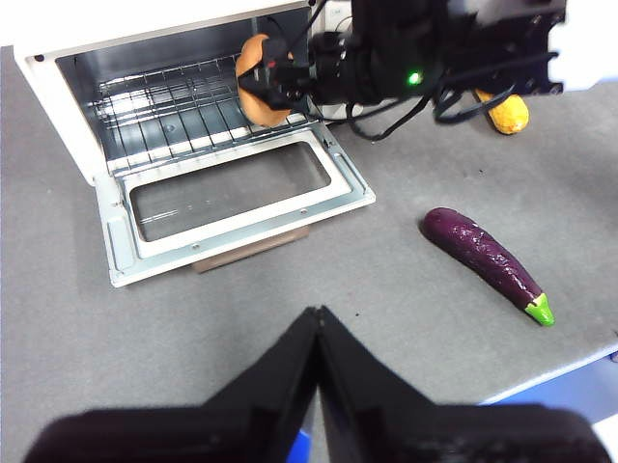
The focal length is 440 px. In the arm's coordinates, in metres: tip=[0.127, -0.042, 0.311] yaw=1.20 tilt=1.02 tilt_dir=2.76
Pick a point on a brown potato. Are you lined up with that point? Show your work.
Brown potato: pixel (259, 106)
Where the gripper would land, going straight down: below the image
Error right in the image ≈ -0.061 m
Error up in the image ≈ 0.366 m
Image right, in the arm's axes = (cos(yaw), sin(yaw)) = (cos(1.20), sin(1.20)) = (0.362, 0.932)
Image up, in the arm's axes = (-sin(yaw), cos(yaw)) = (-0.932, 0.362)
Move = error right * image right + error up * image up = -0.061 * (0.362, 0.932) + 0.366 * (-0.932, 0.362) = (-0.363, 0.076) m
New position = tip + move = (0.127, -0.042) + (-0.363, 0.076) = (-0.236, 0.034) m
Length of the move = sqrt((-0.363)^2 + 0.076^2) = 0.371 m
Lined up (within 0.02 m)? 0.371 >= 0.02, so no
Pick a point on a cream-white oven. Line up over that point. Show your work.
Cream-white oven: pixel (58, 82)
Where the gripper would land, going straight down: below the image
Error right in the image ≈ -0.237 m
Error up in the image ≈ 0.310 m
Image right, in the arm's axes = (cos(yaw), sin(yaw)) = (cos(1.20), sin(1.20)) = (0.362, 0.932)
Image up, in the arm's axes = (-sin(yaw), cos(yaw)) = (-0.932, 0.362)
Move = error right * image right + error up * image up = -0.237 * (0.362, 0.932) + 0.310 * (-0.932, 0.362) = (-0.375, -0.109) m
New position = tip + move = (0.127, -0.042) + (-0.375, -0.109) = (-0.248, -0.151) m
Length of the move = sqrt((-0.375)^2 + (-0.109)^2) = 0.391 m
Lined up before moving (within 0.02 m)? 0.391 >= 0.02, so no
